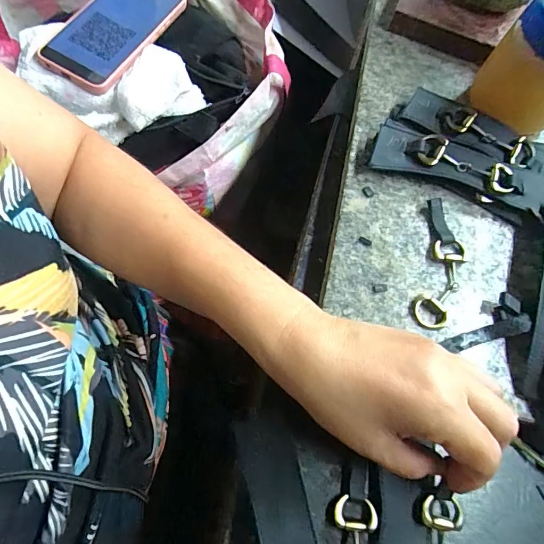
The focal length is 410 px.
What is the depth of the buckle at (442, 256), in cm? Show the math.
Opposite edges: (440, 198), (425, 330)
Physical size ~ 9.4 cm
Apparent size = sqrt((440 - 425)**2 + (330 - 198)**2) = 133 px
Depth = focal length * physical size / apparent size = 410 * 9.4 / 133 = 29.0 cm
